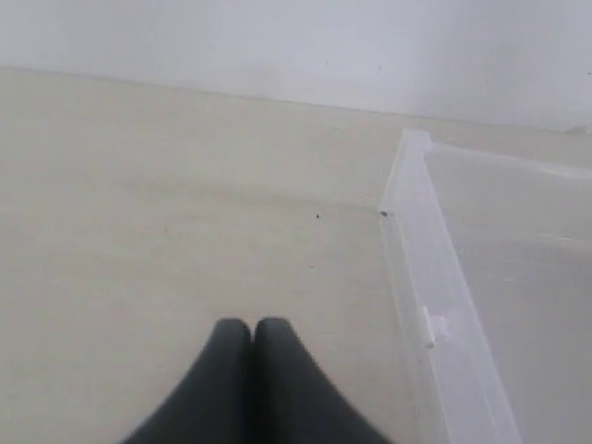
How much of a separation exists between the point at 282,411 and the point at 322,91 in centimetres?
61.8

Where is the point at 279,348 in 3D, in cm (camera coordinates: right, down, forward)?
(-0.3, 2.0, 10.4)

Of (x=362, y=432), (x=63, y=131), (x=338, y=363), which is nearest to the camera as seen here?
(x=362, y=432)

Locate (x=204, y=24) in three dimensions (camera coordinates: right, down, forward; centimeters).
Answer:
(-8.9, -19.3, 63.7)

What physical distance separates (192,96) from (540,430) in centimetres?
44.8

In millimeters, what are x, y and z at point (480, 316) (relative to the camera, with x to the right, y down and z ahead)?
(113, 58, 413)

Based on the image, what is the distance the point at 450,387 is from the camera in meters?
0.338

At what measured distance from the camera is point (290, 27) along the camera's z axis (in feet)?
2.099

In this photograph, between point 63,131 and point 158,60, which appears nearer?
point 63,131

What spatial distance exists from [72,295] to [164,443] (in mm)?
337

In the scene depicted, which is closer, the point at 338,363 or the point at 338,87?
the point at 338,363

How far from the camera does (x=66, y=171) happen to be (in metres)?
0.498

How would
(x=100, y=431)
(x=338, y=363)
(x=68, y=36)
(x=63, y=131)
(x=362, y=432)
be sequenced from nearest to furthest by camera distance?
(x=362, y=432) < (x=100, y=431) < (x=338, y=363) < (x=63, y=131) < (x=68, y=36)

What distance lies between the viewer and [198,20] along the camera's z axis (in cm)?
63.4

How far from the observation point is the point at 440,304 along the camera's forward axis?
1.221ft

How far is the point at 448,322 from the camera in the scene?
0.355 meters

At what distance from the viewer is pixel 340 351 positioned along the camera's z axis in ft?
1.234

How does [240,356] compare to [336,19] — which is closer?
[240,356]

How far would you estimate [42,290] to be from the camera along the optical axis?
38.9cm

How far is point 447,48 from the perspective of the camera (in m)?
0.655

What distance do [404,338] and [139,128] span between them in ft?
1.034

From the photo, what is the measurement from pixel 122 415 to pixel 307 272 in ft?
0.512

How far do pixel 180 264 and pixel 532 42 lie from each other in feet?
1.404
